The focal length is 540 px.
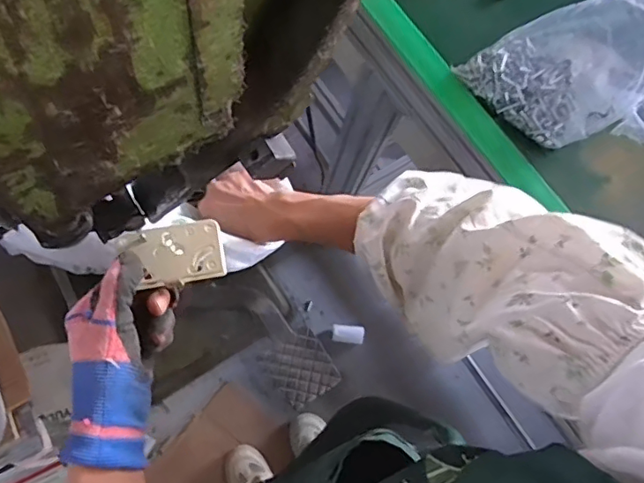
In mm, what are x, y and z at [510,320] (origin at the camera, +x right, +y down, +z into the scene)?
(100, 43, 312)

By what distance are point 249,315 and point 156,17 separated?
43.83 inches

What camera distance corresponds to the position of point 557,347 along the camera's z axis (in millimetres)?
297

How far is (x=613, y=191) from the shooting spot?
80.2 cm

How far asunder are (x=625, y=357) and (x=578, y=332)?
2.2cm

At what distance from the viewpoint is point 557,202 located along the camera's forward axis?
69.9cm

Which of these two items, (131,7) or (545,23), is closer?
(131,7)

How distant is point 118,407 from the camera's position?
34.5 cm

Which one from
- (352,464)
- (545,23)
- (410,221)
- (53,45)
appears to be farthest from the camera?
(545,23)

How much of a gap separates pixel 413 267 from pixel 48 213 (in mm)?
273

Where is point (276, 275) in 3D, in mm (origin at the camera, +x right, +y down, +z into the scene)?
(-132, 93, 1442)

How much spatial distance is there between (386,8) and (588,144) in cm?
33.9

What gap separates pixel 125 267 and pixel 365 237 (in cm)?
17.8

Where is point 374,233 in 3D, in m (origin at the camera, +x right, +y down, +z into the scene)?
(0.036, -0.006, 0.414)

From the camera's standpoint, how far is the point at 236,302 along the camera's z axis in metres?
1.197

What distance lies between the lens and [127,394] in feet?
1.153

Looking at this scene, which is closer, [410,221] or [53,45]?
[53,45]

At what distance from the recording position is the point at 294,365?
1.249 m

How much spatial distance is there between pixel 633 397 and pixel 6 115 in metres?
0.270

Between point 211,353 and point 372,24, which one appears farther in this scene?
point 211,353

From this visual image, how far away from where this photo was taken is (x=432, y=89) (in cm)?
72.1

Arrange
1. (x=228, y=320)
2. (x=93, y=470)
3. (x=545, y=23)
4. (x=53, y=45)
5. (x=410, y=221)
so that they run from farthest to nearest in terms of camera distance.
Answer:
(x=228, y=320), (x=545, y=23), (x=410, y=221), (x=93, y=470), (x=53, y=45)

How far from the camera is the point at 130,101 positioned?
0.563ft
